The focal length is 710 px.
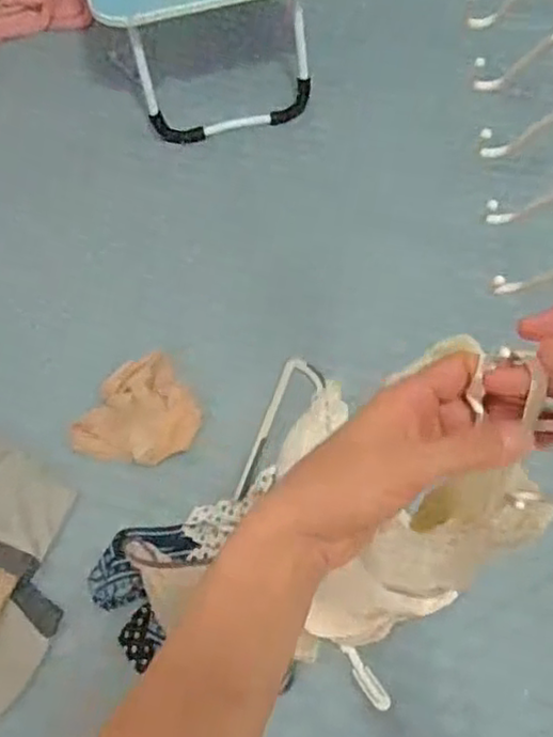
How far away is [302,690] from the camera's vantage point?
33.07 inches

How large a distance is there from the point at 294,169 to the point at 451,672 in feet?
2.807

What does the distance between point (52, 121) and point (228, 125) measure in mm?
333

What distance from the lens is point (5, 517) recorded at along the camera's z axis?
908 millimetres

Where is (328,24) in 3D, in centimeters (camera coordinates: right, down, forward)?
(8.8, -58.7, 120.8)

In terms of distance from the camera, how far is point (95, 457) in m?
0.952

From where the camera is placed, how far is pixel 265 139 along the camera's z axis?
1.297 m

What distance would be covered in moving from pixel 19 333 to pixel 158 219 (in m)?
0.330

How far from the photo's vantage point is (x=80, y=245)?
1.307 meters

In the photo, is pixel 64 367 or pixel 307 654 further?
pixel 64 367

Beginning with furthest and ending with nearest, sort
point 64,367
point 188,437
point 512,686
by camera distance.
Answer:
point 64,367, point 188,437, point 512,686

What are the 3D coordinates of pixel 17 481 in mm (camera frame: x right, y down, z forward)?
(-345, 150, 939)

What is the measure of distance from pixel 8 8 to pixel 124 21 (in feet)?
1.376

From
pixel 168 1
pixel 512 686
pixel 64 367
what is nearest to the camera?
pixel 512 686

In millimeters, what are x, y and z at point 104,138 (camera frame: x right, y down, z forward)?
(-324, -432, 1318)

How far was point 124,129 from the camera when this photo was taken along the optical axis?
51.90 inches

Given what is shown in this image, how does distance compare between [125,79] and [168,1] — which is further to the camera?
[125,79]

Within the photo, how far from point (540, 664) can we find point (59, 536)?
58.2cm

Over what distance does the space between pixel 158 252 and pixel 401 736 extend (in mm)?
884

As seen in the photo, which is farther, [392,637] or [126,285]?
[126,285]

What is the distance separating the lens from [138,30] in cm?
115.1

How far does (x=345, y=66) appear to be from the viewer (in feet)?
4.003

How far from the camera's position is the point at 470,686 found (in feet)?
2.673
